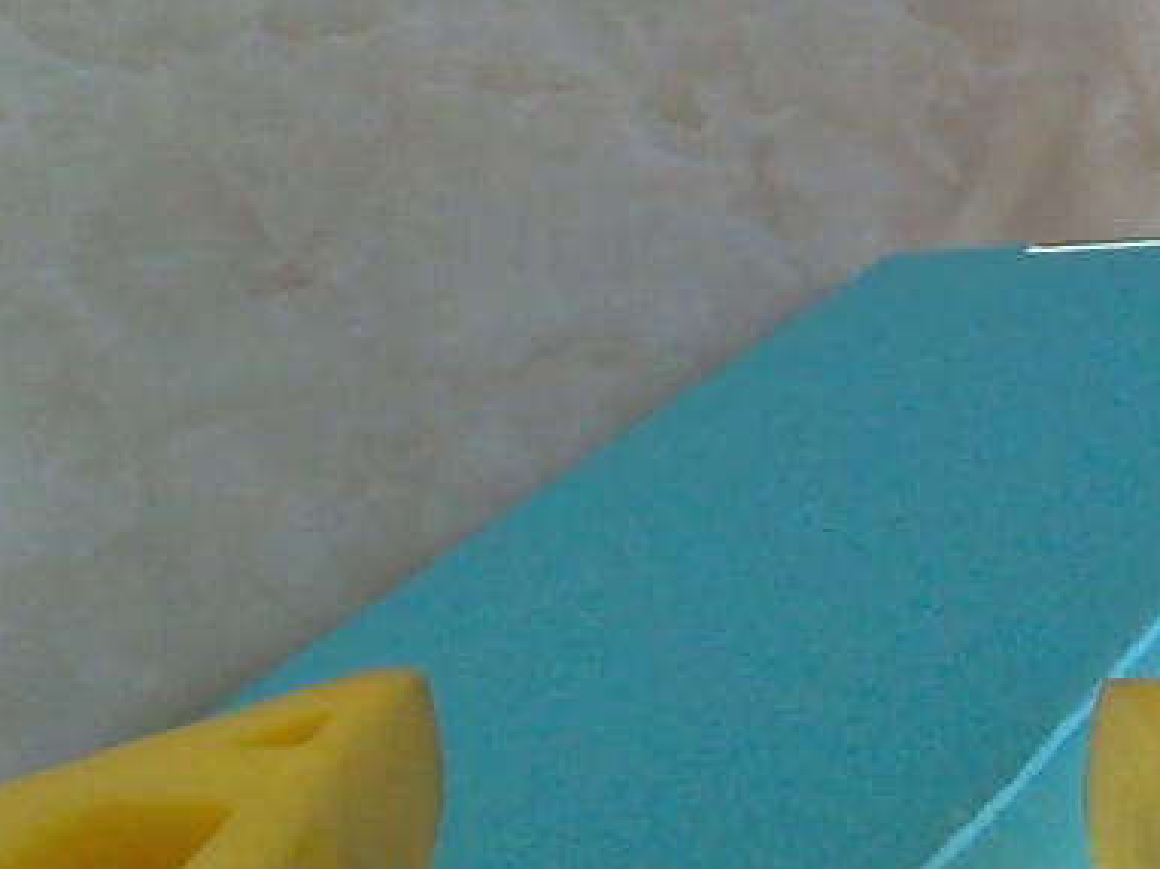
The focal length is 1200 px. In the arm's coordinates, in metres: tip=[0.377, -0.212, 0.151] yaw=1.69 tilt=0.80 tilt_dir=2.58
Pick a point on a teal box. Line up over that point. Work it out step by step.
Teal box: at (769, 669)
Spot straight below the gripper: (333, 583)
Error right in the picture ≈ 0.024 m
Error up in the picture ≈ -0.002 m
Picture right, in the arm's axes = (cos(yaw), sin(yaw)) = (cos(1.69), sin(1.69)) = (-0.119, 0.993)
Picture up, in the arm's axes = (-sin(yaw), cos(yaw)) = (-0.993, -0.119)
Move = error right × picture right + error up × picture up = 0.024 × (-0.119, 0.993) + (-0.002) × (-0.993, -0.119) = (-0.001, 0.024) m
Target = tip + move = (0.377, -0.212) + (-0.001, 0.024) = (0.376, -0.188) m
Length of the move = √((-0.001)² + 0.024²) = 0.024 m
Lined up before the move (within 0.02 m)? 0.024 ≥ 0.02, so no
